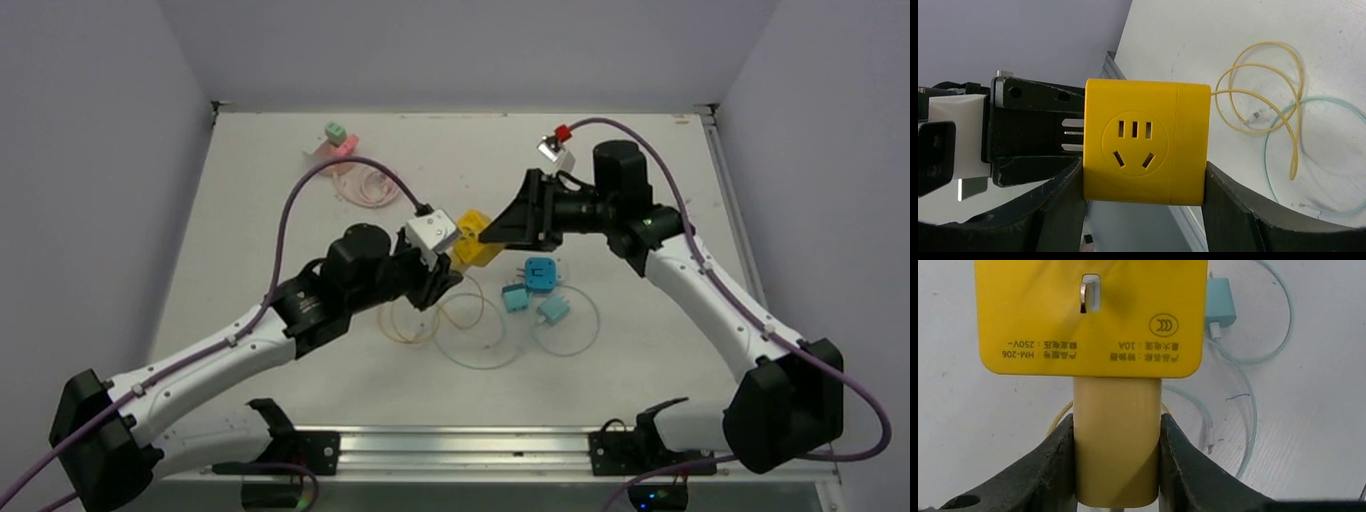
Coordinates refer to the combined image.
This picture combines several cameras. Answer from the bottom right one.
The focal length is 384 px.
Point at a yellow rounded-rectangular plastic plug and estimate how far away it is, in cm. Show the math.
Position in the image: (1117, 446)
Edges: (1114, 508), (1117, 378)
Size in pixels = √((1117 - 1114)² + (508 - 378)²) = 130 px
True size ≈ 4.0 cm
Distance from the camera = focal length × true size / size in pixels = 384 × 4.0 / 130 = 11.8 cm
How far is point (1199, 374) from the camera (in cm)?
36.7
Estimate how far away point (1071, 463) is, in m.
0.096
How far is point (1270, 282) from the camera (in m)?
0.409
